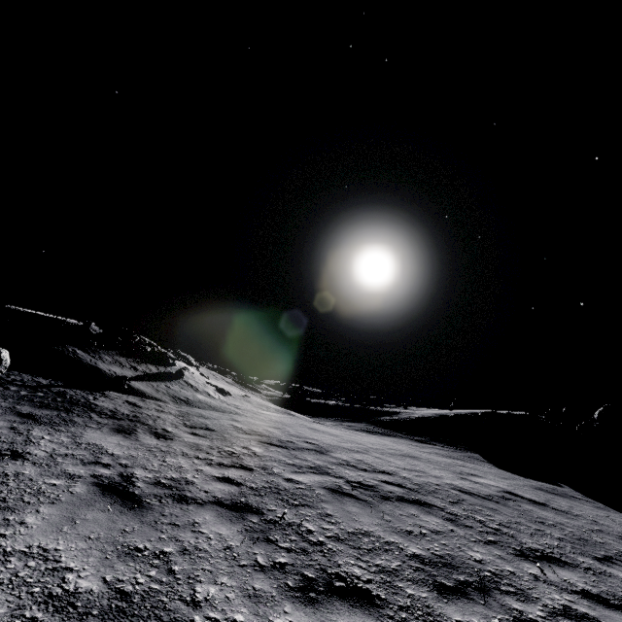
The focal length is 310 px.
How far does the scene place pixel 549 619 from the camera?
357 centimetres

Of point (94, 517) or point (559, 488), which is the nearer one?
point (94, 517)

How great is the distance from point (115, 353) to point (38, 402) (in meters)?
10.3

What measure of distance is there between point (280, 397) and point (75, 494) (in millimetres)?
28178

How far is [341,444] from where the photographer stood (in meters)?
12.2

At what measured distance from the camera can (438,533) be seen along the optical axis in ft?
17.6

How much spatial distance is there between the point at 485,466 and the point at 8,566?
14.5 metres

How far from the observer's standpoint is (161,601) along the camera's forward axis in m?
2.77

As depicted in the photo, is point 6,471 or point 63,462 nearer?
point 6,471

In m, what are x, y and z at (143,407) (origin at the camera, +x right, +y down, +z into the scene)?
(-6.30, 3.63, 11.68)

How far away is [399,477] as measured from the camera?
8.55m

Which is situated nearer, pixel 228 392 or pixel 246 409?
pixel 246 409

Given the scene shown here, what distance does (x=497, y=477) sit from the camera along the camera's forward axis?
10.9 meters

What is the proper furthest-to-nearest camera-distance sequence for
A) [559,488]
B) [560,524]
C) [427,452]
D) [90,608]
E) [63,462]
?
1. [427,452]
2. [559,488]
3. [560,524]
4. [63,462]
5. [90,608]

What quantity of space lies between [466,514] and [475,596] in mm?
3221

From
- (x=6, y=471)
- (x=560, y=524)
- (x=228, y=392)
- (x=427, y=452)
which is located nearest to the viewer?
(x=6, y=471)

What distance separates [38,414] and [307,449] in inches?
295

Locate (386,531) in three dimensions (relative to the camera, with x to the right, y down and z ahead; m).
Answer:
(1.23, 3.58, 5.06)

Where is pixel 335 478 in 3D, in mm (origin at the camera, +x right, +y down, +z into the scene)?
(589, 3984, 7391)

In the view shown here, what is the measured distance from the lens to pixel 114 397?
39.4 ft

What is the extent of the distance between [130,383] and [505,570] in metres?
15.4

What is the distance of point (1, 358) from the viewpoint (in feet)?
35.2

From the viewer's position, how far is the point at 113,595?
8.96 feet
